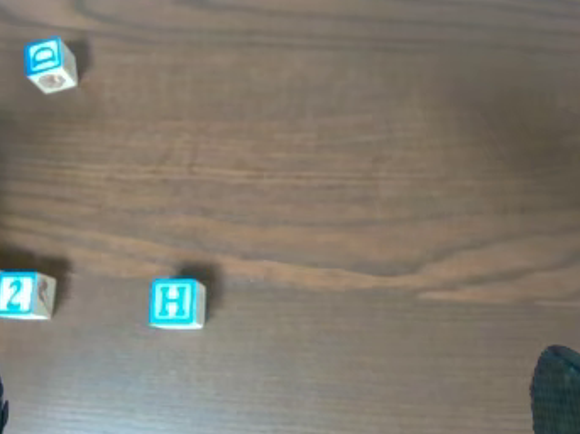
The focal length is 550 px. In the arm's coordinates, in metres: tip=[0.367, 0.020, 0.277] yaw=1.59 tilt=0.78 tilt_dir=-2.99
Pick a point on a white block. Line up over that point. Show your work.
White block: at (51, 59)
Where the gripper would land: (318, 389)
Offset right in the image ≈ -0.201 m
Offset up in the image ≈ 0.244 m
Image right, in the arm's axes = (cos(yaw), sin(yaw)) = (cos(1.59), sin(1.59)) = (-0.019, 1.000)
Image up, in the arm's axes = (-sin(yaw), cos(yaw)) = (-1.000, -0.019)
Move = offset right · image right + offset up · image up = -0.201 · (-0.019, 1.000) + 0.244 · (-1.000, -0.019) = (-0.240, -0.206) m
Goal = tip + move = (0.367, 0.020) + (-0.240, -0.206) = (0.127, -0.186) m
Distance to move = √((-0.240)² + (-0.206)²) = 0.316 m
Already lined up (within 0.02 m)? 0.316 ≥ 0.02, so no
